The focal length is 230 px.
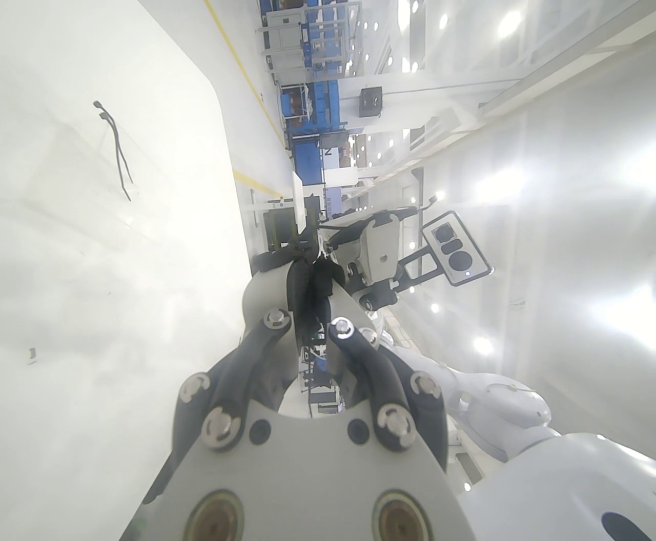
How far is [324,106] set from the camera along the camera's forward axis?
5.047 meters

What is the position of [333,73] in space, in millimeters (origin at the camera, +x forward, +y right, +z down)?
(4558, 369, -3902)

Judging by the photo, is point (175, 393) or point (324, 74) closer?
point (175, 393)

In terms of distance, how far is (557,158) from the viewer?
10.271ft

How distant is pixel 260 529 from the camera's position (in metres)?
0.045

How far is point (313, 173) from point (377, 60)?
2598mm

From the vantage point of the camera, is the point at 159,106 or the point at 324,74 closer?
the point at 159,106

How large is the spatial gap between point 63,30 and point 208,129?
0.959 feet

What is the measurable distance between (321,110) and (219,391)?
6.151m

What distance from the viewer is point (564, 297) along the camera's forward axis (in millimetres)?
3078

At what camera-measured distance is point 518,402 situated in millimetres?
385

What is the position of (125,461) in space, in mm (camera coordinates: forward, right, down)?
(240, -200, 203)

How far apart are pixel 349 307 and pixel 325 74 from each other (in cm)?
591.3

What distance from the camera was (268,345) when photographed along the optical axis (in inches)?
3.32

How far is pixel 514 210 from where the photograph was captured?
12.043 ft

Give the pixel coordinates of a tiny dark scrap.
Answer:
[32, 353]

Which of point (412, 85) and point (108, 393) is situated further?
point (412, 85)

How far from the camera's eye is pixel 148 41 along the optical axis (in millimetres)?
341
